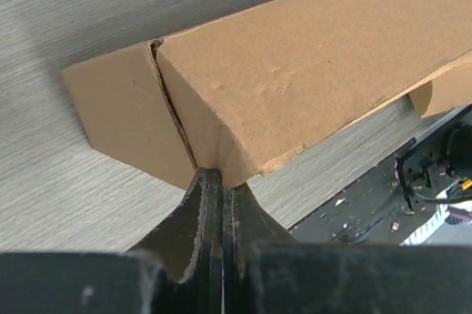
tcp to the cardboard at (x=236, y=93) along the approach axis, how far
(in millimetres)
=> 13 mm
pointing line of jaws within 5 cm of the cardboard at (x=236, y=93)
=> yes
